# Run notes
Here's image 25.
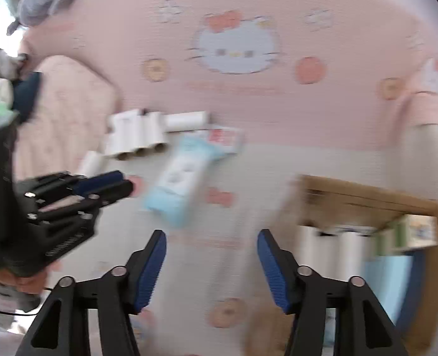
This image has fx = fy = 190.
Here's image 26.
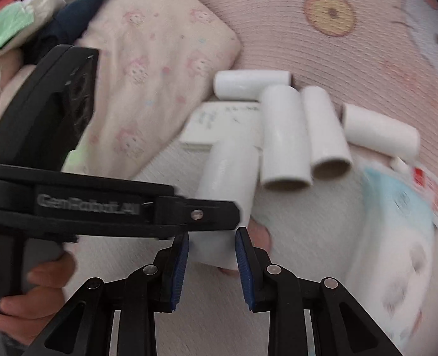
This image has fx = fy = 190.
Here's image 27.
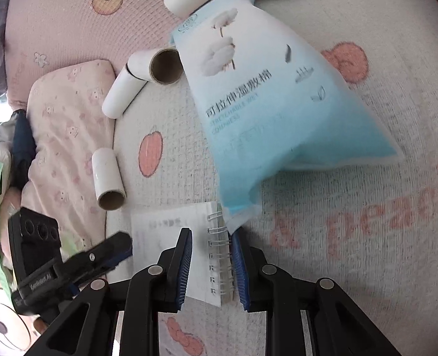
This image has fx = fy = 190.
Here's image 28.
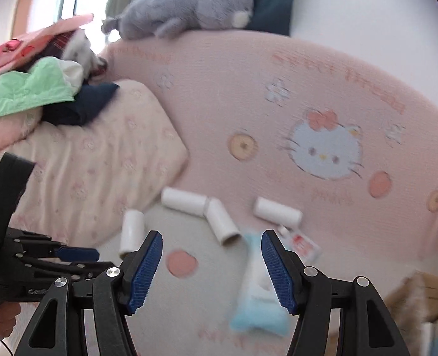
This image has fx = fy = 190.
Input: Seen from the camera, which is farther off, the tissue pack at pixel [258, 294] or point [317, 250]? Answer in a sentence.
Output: Point [317, 250] is the farther one.
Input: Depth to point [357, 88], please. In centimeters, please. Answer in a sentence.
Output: It's about 31.5 cm away.
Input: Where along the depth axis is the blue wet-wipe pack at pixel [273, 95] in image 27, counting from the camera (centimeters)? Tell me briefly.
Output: About 7.9 cm from the camera.
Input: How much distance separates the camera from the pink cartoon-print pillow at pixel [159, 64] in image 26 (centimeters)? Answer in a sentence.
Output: It's roughly 21.3 cm from the lens.
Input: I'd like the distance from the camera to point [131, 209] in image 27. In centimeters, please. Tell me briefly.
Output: 24.5 cm, roughly.
